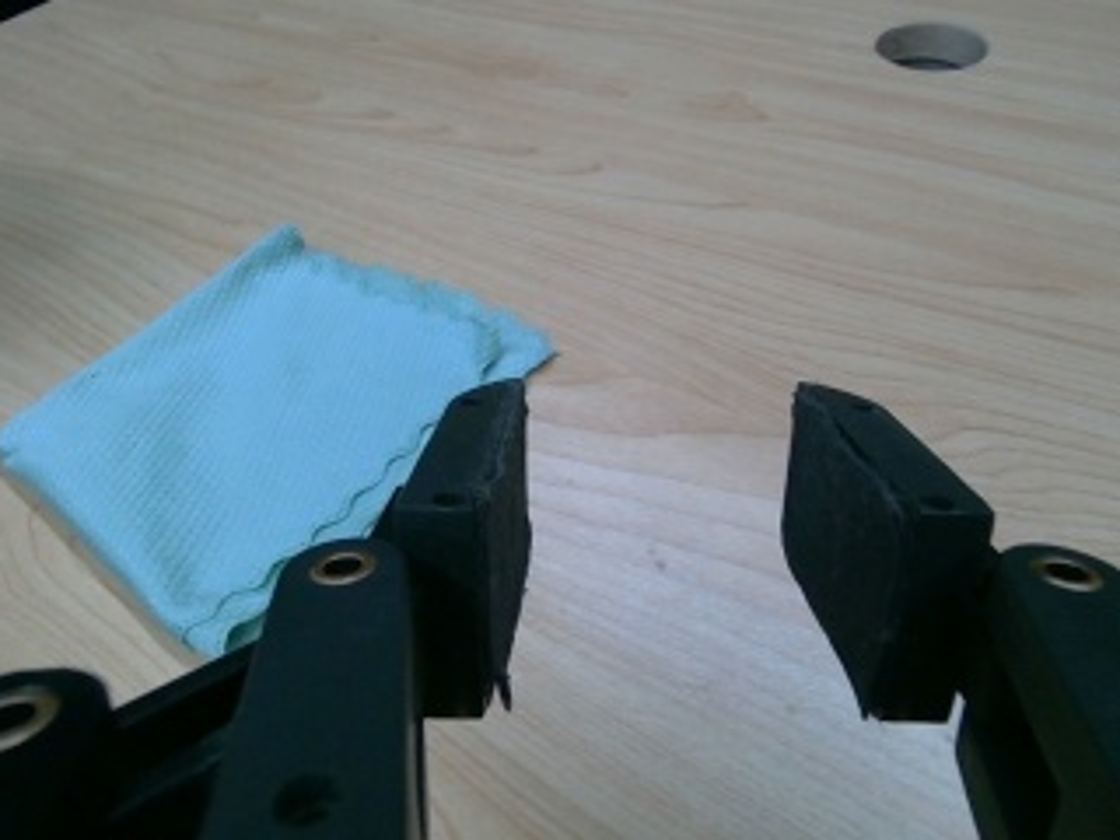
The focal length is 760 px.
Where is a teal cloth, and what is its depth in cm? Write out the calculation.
Location: (215, 453)
Opposite edges: (99, 555), (411, 280)
Apparent size = sqrt((411 - 99)**2 + (555 - 280)**2) = 416 px
Actual size ~ 12.9 cm
Depth = focal length * actual size / apparent size = 760 * 12.9 / 416 = 23.6 cm
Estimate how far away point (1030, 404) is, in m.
0.22
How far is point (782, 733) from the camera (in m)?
0.17
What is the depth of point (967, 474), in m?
0.20
